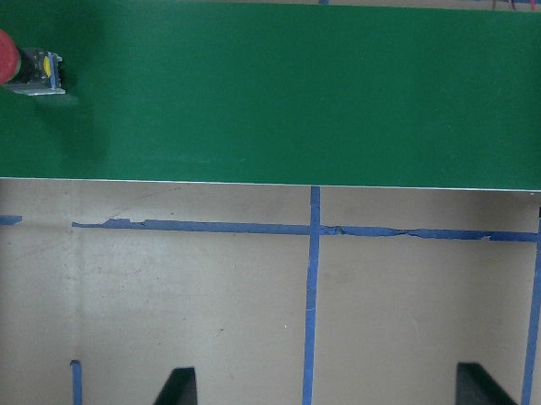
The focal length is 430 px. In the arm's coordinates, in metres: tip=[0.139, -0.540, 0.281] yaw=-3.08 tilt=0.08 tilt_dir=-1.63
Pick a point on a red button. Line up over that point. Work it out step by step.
Red button: at (6, 50)
Going straight down, the gripper lands at: (301, 266)
Offset right in the picture ≈ -0.209 m
Offset up in the picture ≈ 0.177 m
Picture right, in the arm's axes = (cos(yaw), sin(yaw)) = (cos(-3.08), sin(-3.08)) = (-0.998, -0.062)
Picture up, in the arm's axes = (-sin(yaw), cos(yaw)) = (0.062, -0.998)
Move = offset right × picture right + offset up × picture up = -0.209 × (-0.998, -0.062) + 0.177 × (0.062, -0.998) = (0.220, -0.164) m
Goal = tip + move = (0.139, -0.540) + (0.220, -0.164) = (0.359, -0.704) m
Length of the move = √(0.220² + (-0.164)²) = 0.274 m
Lined up before the move (within 0.02 m)? 0.274 ≥ 0.02, so no
